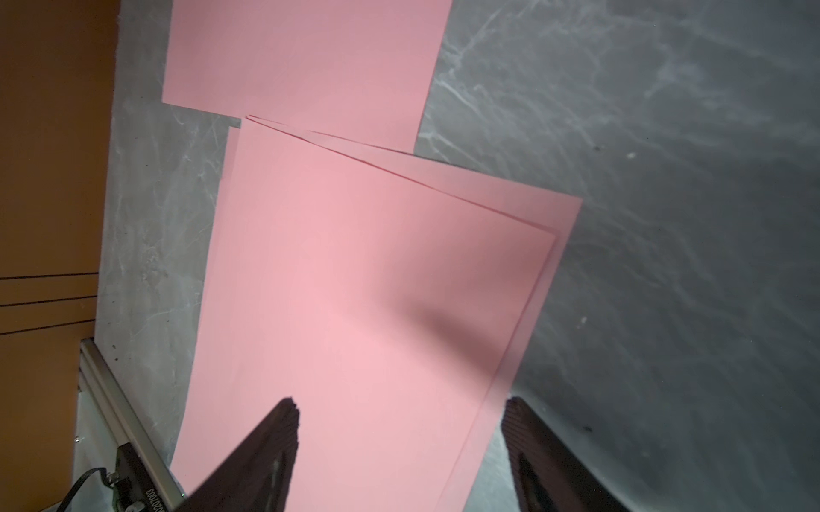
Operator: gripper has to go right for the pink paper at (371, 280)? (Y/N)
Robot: N
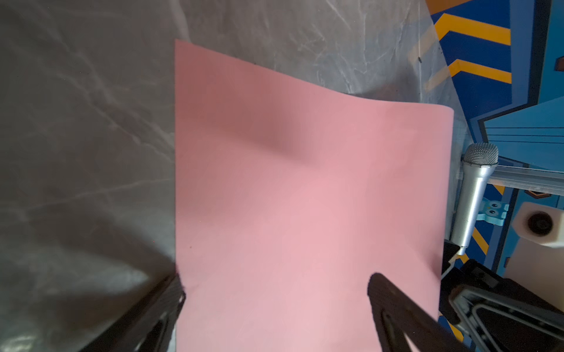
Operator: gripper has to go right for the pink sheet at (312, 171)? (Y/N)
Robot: Y
